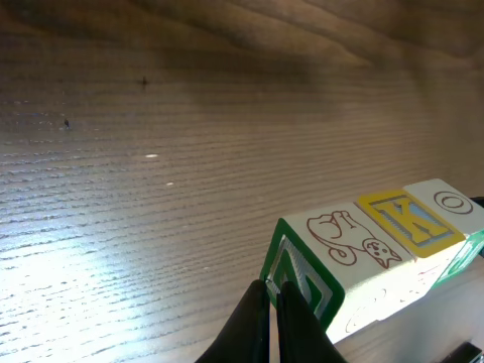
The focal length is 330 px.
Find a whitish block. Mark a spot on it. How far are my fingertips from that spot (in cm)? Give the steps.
Where the fingertips would meet: pixel (271, 298), depth ≈ 9.5 cm
Whitish block: pixel (334, 253), depth ≈ 8.9 cm
Ahead = object depth - fingertip depth = 8.9 - 9.5 = -0.6 cm
Right of the fingertips ≈ 1.7 cm
Down from the fingertips ≈ -1.4 cm
Total distance = sqrt(ahead^2 + right^2 + down^2) = sqrt((-0.6)^2 + 1.7^2 + (-1.4)^2) = 2.3 cm
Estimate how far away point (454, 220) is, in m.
0.116
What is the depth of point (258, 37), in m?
0.182
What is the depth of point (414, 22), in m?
0.254
